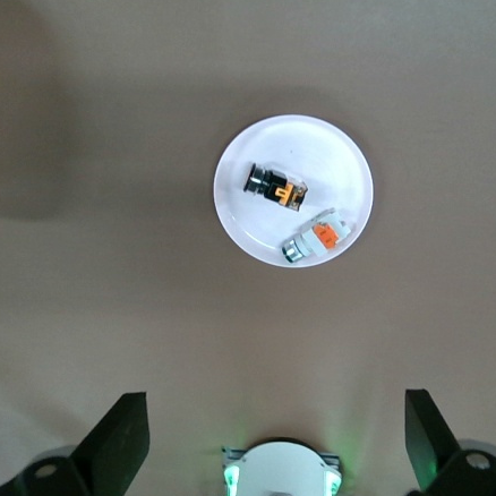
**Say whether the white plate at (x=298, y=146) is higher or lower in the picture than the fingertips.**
Higher.

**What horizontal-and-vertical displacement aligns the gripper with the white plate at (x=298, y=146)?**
Right 0.3 inches, then up 4.9 inches.

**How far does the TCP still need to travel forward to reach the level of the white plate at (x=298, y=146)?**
13.7 inches.

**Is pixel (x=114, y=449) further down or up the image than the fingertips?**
Down.

